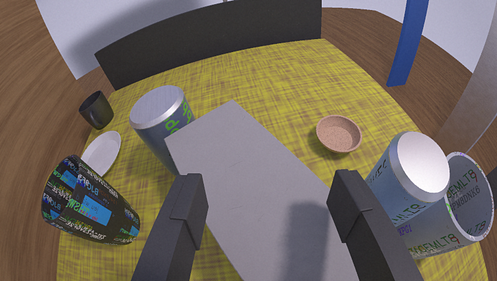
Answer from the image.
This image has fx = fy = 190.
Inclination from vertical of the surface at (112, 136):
52°
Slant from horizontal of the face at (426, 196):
45°
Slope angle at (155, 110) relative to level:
0°
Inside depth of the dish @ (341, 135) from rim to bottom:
1.4 centimetres
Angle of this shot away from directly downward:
40°
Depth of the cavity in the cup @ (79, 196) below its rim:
11.7 centimetres
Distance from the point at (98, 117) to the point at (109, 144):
8.8 centimetres
